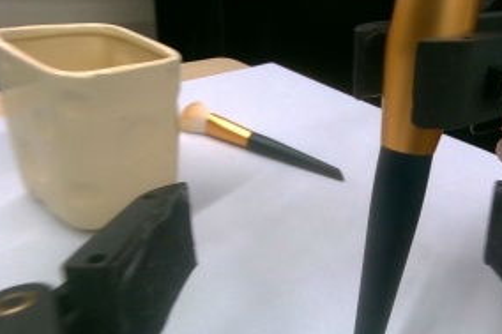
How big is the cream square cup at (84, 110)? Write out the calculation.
True size ≈ 13.4 cm
Edges: (81, 23), (90, 228)
Size in the image = √((90 - 81)² + (228 - 23)²) = 205 px
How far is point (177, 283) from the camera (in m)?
0.09
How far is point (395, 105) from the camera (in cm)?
10.8
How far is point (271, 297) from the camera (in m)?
0.23
